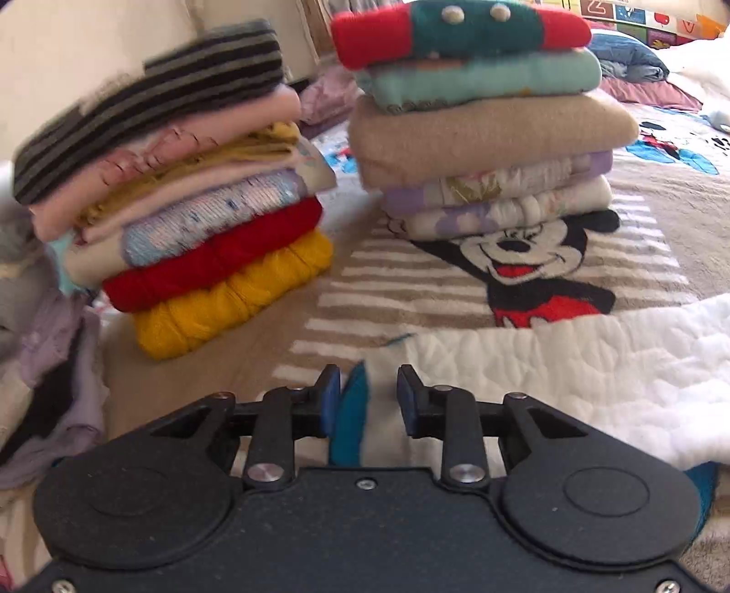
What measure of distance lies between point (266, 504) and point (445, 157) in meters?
0.231

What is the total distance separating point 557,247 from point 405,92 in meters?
0.165

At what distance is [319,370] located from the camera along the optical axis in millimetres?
209

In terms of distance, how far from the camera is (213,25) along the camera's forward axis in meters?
1.339

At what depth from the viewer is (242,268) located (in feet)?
0.854

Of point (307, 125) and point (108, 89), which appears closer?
point (108, 89)

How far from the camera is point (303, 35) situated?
50.80 inches

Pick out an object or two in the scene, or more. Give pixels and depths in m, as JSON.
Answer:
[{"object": "garment", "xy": [351, 411], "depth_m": 0.156}, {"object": "cartoon-mouse bed blanket", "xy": [524, 273], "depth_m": 0.228}]

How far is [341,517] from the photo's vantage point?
0.048 metres

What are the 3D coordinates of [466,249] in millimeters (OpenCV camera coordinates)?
(83, -37, 271)

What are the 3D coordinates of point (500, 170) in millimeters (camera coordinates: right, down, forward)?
(106, -98, 241)

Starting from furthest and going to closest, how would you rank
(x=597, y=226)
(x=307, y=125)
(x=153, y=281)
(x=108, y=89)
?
1. (x=307, y=125)
2. (x=597, y=226)
3. (x=153, y=281)
4. (x=108, y=89)

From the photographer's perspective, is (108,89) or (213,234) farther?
(213,234)

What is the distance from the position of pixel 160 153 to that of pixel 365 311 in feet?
0.578

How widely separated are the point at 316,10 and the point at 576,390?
1.679 meters

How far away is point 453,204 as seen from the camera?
0.262m

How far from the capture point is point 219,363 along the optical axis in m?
0.237

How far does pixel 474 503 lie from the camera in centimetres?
5.0
